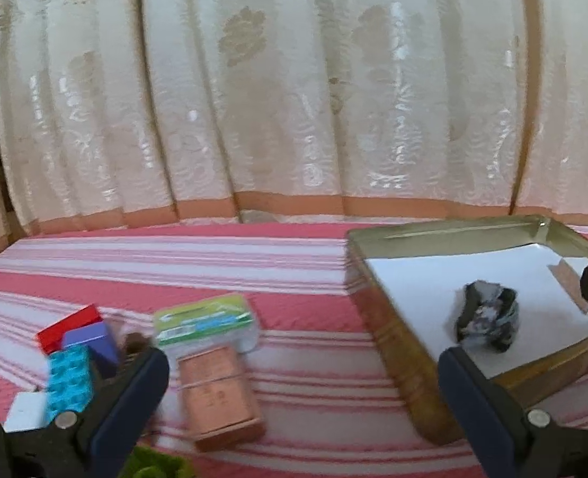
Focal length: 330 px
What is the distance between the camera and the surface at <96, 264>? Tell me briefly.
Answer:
Along the camera's viewing axis, the surface at <96, 264> is 37.3 cm out.
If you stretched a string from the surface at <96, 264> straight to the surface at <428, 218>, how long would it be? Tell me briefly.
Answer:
The 3D distance between the surface at <96, 264> and the surface at <428, 218> comes to 47.4 cm.
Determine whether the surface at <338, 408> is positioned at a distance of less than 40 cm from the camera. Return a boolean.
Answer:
True
